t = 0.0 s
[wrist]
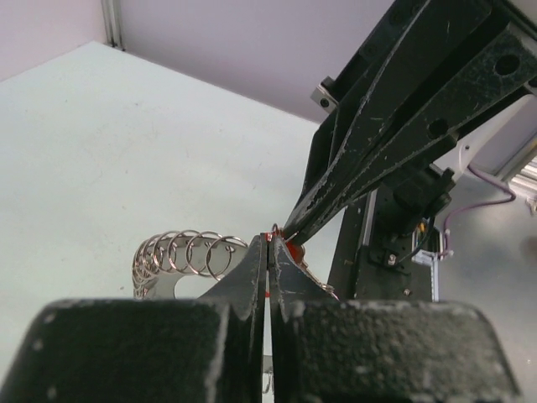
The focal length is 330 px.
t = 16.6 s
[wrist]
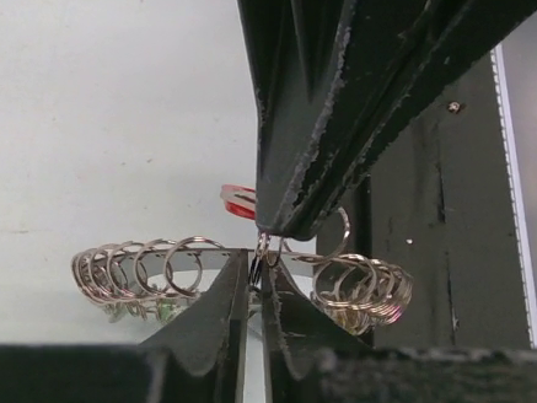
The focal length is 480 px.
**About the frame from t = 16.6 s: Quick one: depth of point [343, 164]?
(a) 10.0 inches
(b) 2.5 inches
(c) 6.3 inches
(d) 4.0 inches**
d

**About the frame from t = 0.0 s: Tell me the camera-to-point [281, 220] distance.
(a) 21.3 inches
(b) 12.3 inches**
a

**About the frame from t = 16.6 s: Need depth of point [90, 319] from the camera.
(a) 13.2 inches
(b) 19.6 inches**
a

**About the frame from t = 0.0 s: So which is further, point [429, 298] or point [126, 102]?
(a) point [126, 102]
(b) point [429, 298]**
a

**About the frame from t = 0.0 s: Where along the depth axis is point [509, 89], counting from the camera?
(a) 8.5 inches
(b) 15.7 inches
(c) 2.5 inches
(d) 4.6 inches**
d

